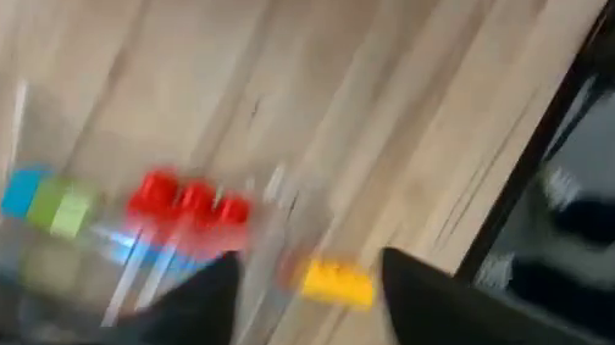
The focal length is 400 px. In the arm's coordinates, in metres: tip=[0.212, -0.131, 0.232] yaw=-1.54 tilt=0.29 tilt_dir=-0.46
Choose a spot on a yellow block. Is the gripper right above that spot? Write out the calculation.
Yellow block: at (336, 284)
Where the gripper would land: (252, 195)
Gap right in the image ≈ 0.072 m
Gap up in the image ≈ -0.078 m
Image right, in the arm's axes = (cos(yaw), sin(yaw)) = (cos(-1.54), sin(-1.54)) = (0.031, -1.000)
Image up, in the arm's axes = (-sin(yaw), cos(yaw)) = (1.000, 0.031)
Move = gap right × image right + gap up × image up = 0.072 × (0.031, -1.000) + (-0.078) × (1.000, 0.031) = (-0.076, -0.074) m
New position = tip + move = (0.212, -0.131) + (-0.076, -0.074) = (0.136, -0.205) m
Length of the move = √((-0.076)² + (-0.074)²) = 0.106 m
Lined up (within 0.02 m)? 0.106 ≥ 0.02, so no
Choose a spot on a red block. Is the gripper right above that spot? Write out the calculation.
Red block: at (190, 204)
Where the gripper would land: (252, 195)
Gap right in the image ≈ -0.052 m
Gap up in the image ≈ -0.007 m
Image right, in the arm's axes = (cos(yaw), sin(yaw)) = (cos(-1.54), sin(-1.54)) = (0.031, -1.000)
Image up, in the arm's axes = (-sin(yaw), cos(yaw)) = (1.000, 0.031)
Move = gap right × image right + gap up × image up = -0.052 × (0.031, -1.000) + (-0.007) × (1.000, 0.031) = (-0.009, 0.052) m
New position = tip + move = (0.212, -0.131) + (-0.009, 0.052) = (0.203, -0.079) m
Length of the move = √((-0.009)² + 0.052²) = 0.053 m
Lined up (within 0.02 m)? 0.053 ≥ 0.02, so no
